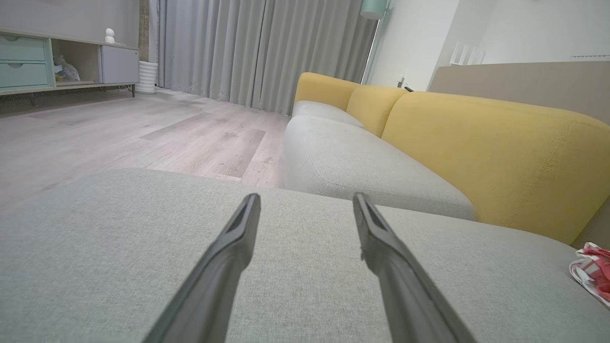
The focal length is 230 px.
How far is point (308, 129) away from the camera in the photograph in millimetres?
1140

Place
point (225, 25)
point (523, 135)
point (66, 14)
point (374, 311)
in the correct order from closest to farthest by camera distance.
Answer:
1. point (374, 311)
2. point (523, 135)
3. point (66, 14)
4. point (225, 25)

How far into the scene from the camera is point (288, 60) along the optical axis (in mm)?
3390

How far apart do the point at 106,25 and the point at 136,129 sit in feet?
5.152

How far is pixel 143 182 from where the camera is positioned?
1.192 feet

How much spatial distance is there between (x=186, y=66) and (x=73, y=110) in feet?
6.650

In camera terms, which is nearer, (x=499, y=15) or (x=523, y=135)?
(x=523, y=135)

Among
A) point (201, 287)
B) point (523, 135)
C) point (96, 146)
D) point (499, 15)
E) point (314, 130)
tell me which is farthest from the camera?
point (499, 15)

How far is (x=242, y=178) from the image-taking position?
1272 mm

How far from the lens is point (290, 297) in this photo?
214 mm

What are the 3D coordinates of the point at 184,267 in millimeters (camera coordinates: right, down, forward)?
(-115, 83, 220)

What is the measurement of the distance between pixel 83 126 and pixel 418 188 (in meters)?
1.956

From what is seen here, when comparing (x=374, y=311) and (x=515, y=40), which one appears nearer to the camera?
(x=374, y=311)

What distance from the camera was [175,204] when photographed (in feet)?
1.035

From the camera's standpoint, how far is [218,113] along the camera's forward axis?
2671 millimetres

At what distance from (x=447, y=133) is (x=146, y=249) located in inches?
44.67

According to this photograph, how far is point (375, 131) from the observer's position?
1.789 m

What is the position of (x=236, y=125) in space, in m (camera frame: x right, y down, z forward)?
(-0.693, -0.575, 2.351)

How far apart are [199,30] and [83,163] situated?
2.961 meters

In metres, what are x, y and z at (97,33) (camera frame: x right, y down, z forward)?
(-2.001, -1.438, 2.125)

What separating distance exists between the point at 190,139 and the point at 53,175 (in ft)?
2.743

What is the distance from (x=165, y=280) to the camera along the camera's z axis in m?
0.204

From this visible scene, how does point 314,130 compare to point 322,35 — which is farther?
point 322,35
